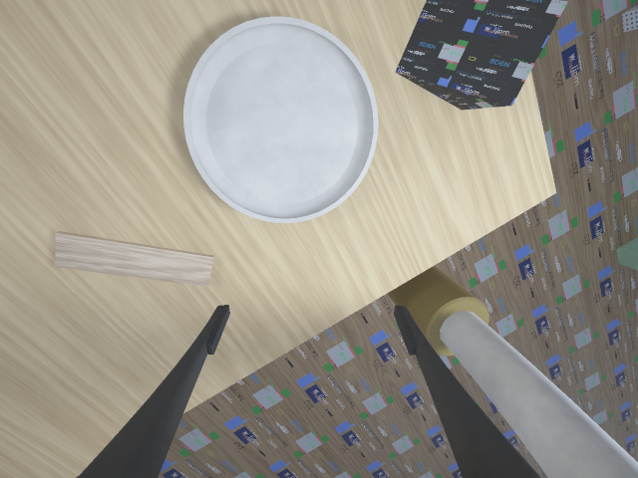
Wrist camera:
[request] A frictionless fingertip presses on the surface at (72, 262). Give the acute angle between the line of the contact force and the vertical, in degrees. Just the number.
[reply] 0
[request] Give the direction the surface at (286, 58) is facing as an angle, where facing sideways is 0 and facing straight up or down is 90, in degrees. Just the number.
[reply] 90
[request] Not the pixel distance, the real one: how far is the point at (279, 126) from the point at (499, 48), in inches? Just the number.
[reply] 7.9
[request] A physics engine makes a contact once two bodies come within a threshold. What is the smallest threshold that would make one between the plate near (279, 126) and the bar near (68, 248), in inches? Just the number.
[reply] 2.3
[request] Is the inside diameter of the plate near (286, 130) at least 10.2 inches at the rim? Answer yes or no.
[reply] no
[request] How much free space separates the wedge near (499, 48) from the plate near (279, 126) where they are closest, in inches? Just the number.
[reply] 1.4
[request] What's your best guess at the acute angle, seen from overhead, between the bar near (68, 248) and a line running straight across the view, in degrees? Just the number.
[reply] 15
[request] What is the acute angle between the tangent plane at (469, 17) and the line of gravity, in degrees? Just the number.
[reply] 51
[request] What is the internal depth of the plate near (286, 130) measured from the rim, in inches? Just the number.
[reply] 0.5
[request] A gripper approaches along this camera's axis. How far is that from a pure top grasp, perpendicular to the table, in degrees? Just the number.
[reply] 23
